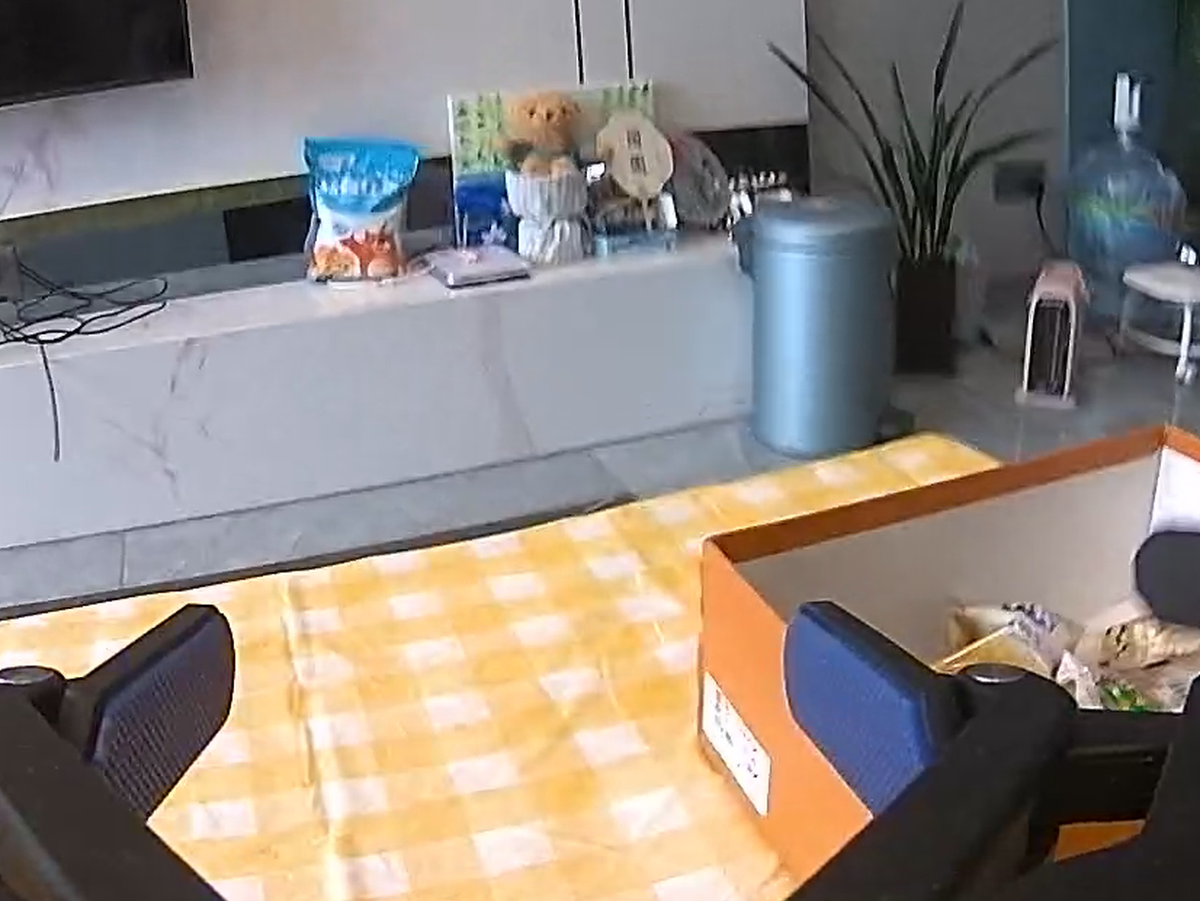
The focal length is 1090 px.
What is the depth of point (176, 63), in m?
1.589
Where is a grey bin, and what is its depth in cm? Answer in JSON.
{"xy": [820, 262], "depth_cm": 160.6}
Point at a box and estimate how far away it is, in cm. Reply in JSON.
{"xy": [1053, 531], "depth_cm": 49.4}
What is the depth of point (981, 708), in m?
0.093
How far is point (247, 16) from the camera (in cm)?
169.4
